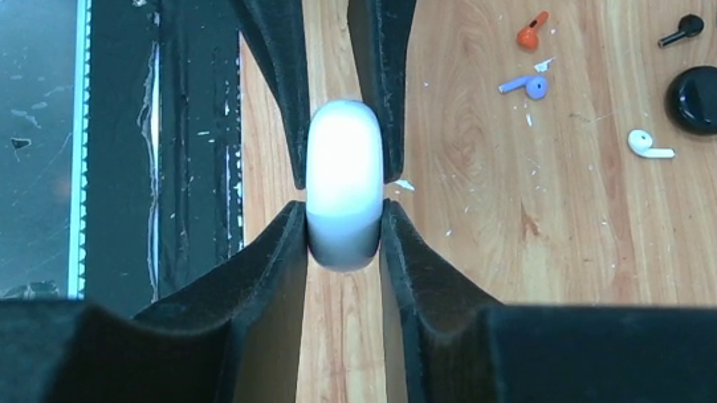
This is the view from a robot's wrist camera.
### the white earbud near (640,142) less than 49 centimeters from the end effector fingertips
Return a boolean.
True

